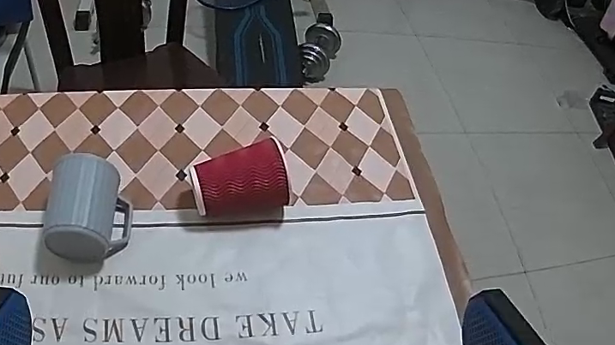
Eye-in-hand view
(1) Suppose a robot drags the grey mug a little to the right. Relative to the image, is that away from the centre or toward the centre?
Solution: toward the centre
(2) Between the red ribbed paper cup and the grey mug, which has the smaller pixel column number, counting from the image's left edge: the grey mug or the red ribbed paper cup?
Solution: the grey mug
